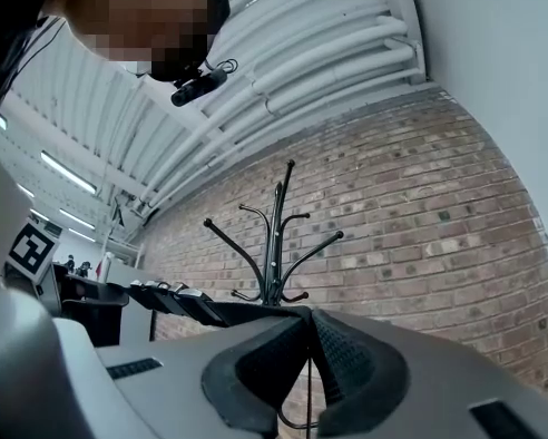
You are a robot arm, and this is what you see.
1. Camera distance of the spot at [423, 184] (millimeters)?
roughly 507 mm
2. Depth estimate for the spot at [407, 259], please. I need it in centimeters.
roughly 45.2 cm
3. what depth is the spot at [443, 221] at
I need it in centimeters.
roughly 41.0 cm
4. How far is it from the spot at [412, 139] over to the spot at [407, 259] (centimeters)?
roughly 60.9 cm
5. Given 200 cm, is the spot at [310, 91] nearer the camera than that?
yes
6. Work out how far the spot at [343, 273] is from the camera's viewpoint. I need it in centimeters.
roughly 57.7 cm
